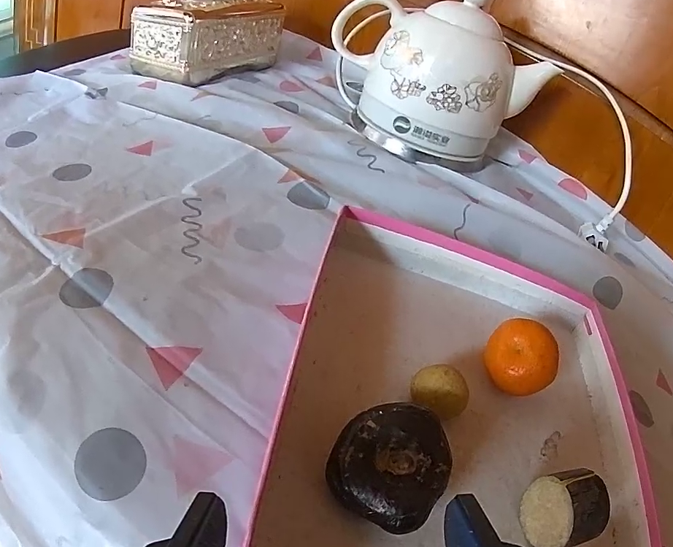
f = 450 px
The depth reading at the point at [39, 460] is 0.143 m.
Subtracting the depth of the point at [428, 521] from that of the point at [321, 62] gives 0.442 m.
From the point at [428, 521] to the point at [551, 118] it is 0.493 m.
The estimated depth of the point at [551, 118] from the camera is 0.484 m.
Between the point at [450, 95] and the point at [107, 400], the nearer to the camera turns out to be the point at [107, 400].
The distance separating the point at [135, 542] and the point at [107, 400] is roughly 0.062 m.
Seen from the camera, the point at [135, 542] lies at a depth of 0.127 m.
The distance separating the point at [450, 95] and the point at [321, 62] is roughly 0.280 m.
